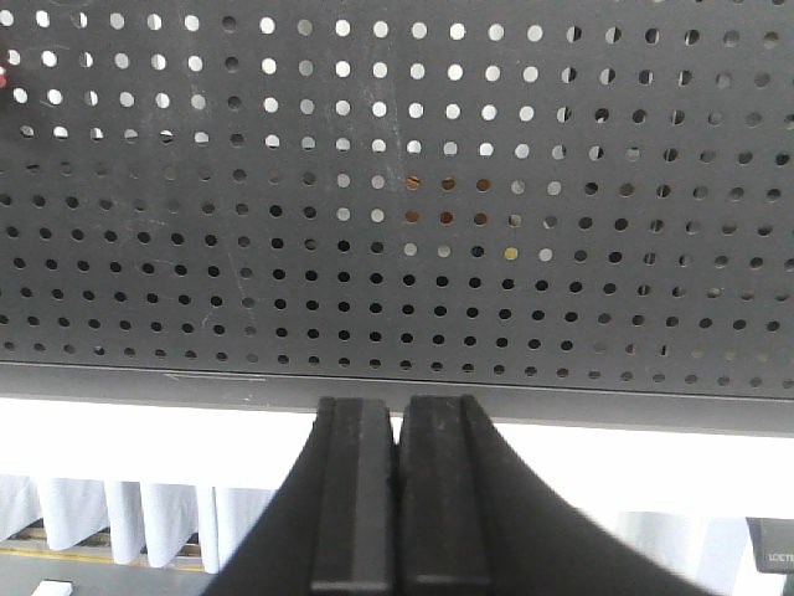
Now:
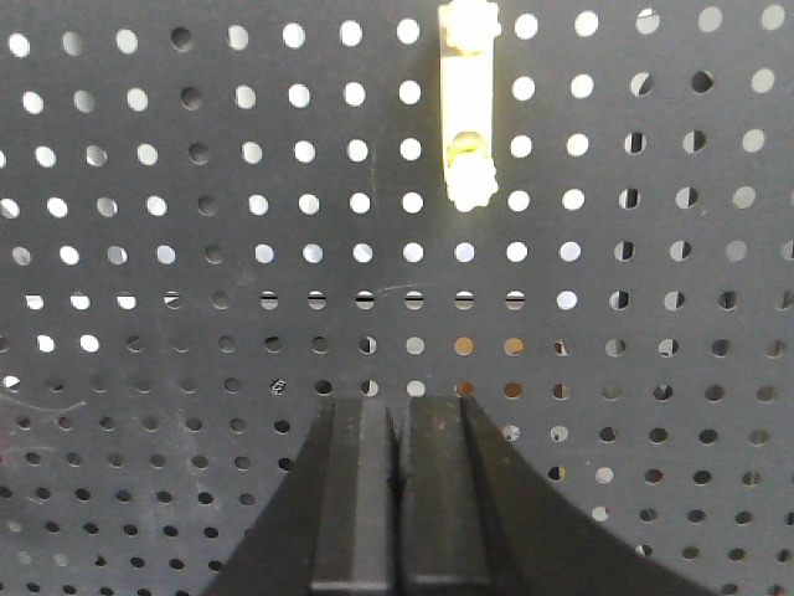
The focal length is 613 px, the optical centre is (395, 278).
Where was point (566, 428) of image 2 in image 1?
[505, 27]
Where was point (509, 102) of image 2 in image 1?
out of view
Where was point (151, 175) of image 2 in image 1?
out of view
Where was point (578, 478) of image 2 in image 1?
[513, 77]
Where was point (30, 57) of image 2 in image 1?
out of view
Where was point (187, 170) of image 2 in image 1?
out of view
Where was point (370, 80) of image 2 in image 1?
out of view
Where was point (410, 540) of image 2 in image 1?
on the gripper
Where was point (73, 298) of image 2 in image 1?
out of view
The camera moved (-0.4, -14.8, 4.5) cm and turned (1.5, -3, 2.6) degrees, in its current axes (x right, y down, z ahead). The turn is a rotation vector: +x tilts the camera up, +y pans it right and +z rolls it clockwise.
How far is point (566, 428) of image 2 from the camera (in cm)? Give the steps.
Match in image 1: (505, 27)
Lens distortion: small
Corrected for the turn = (505, 27) rotated by (-1.5, 3, -2.6) degrees = (526, 38)
Disparity in y = 38 - 428 = -390 px
Pixels from centre = 38 - 278 = -240 px
Depth = (focal length * move down - pixels from centre * move ahead) / disparity = (613 * (-14.8) - (-240) * 4.5) / (-390) = (-9072.4 - (-1080)) / (-390) = -7992.4 / (-390) = 20.5 cm
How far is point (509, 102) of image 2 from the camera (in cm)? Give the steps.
Match in image 1: out of view, so can't triangulate
Estimated depth ≈ 17.7 cm
